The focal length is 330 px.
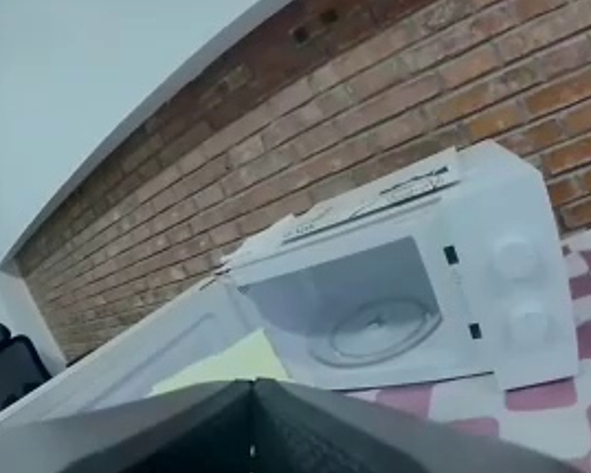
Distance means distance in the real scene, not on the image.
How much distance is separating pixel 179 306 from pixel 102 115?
69.7 centimetres

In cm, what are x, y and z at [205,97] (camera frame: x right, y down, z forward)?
(-23.7, -37.0, 82.0)

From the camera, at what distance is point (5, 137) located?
3.663 ft

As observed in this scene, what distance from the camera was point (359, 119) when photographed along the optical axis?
691 mm

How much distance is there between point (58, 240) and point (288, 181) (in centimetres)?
132.0

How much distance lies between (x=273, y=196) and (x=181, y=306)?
0.466 metres

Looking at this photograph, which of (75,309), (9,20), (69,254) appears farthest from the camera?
(75,309)

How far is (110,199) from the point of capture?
1125 millimetres

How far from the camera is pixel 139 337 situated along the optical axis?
1.253ft

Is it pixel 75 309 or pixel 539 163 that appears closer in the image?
pixel 539 163

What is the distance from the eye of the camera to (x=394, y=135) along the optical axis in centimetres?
67.3

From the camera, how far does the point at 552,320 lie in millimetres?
295

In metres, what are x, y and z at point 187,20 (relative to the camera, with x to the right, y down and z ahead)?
(-0.225, -0.466, 0.611)

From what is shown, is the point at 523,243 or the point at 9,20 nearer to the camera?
the point at 523,243

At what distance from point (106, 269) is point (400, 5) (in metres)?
1.398

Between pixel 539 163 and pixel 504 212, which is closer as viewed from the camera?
pixel 504 212

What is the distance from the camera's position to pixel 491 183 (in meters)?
0.290

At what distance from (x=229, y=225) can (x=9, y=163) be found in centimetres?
115.2

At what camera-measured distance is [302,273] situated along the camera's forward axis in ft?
2.277

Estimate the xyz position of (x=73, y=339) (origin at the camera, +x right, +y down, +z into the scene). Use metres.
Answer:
(-1.347, 0.657, 1.748)

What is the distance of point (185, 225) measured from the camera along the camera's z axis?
1004 mm

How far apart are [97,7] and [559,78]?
3.585ft

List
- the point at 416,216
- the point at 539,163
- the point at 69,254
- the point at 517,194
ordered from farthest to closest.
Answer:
the point at 69,254
the point at 539,163
the point at 416,216
the point at 517,194
